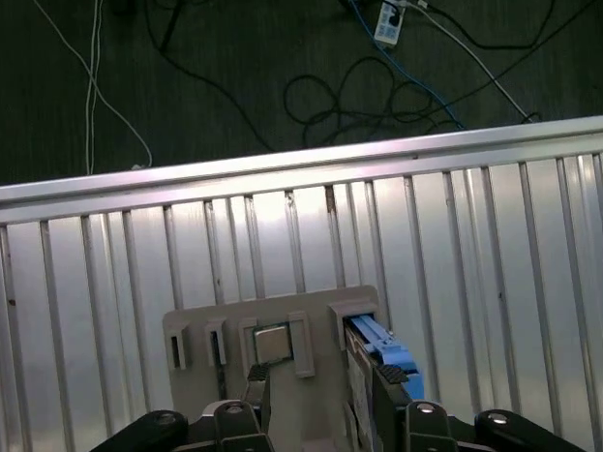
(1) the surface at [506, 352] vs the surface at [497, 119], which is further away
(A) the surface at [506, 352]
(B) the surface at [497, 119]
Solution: (B) the surface at [497, 119]
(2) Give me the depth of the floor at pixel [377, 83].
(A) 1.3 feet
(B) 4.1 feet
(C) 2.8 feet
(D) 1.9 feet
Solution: (B) 4.1 feet
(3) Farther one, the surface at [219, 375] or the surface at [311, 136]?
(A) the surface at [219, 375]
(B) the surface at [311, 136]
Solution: (B) the surface at [311, 136]
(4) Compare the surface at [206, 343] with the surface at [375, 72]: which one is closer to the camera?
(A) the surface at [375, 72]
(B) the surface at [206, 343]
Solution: (B) the surface at [206, 343]
